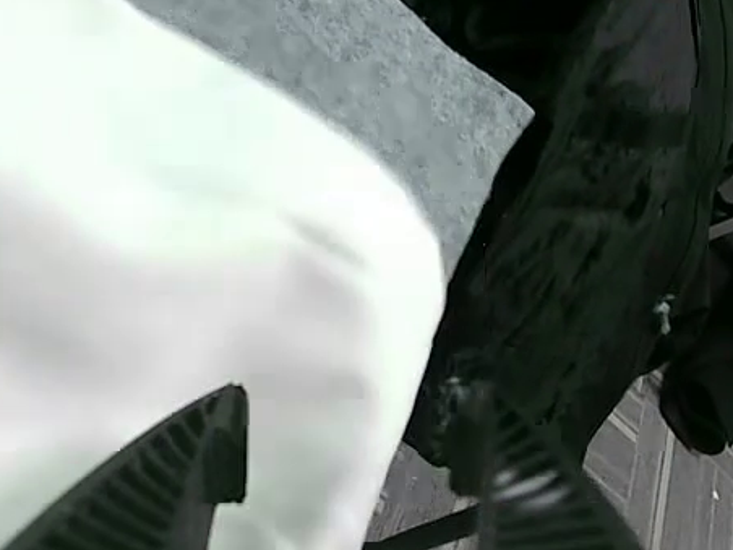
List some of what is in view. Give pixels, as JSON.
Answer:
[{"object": "white shirt", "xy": [54, 287]}]

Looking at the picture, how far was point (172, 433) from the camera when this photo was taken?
109mm

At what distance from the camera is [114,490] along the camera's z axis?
0.096 meters

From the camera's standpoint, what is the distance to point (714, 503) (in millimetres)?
1263

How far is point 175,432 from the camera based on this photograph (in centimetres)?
10.9
